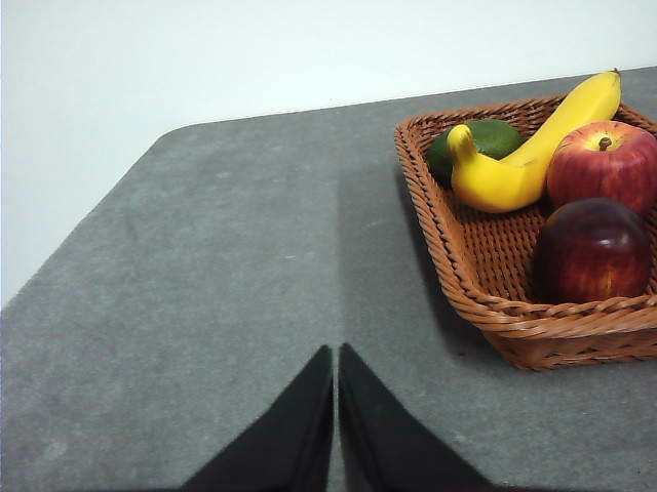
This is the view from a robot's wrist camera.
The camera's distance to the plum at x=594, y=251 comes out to 23.7 centimeters.
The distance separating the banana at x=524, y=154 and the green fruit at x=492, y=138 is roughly 3.3 centimeters.
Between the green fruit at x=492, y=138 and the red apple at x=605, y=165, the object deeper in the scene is the green fruit.
